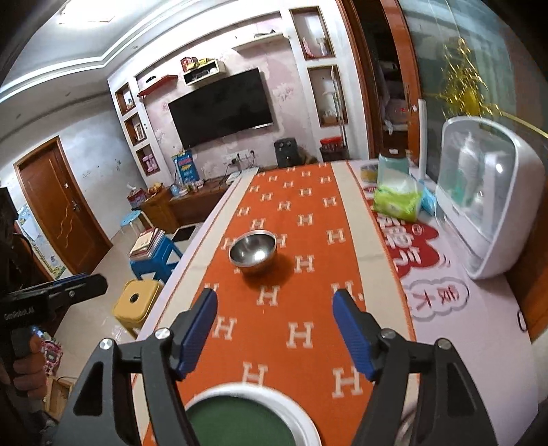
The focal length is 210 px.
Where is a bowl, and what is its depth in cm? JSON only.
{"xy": [252, 253], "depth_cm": 48.7}
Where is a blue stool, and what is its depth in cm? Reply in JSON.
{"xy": [158, 265], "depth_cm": 117.2}
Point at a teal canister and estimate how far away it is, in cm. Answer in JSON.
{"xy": [390, 158], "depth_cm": 52.4}
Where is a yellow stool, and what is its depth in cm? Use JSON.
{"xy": [132, 308], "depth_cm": 86.9}
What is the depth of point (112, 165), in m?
2.657
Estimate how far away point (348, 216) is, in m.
0.558
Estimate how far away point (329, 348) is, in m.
0.296
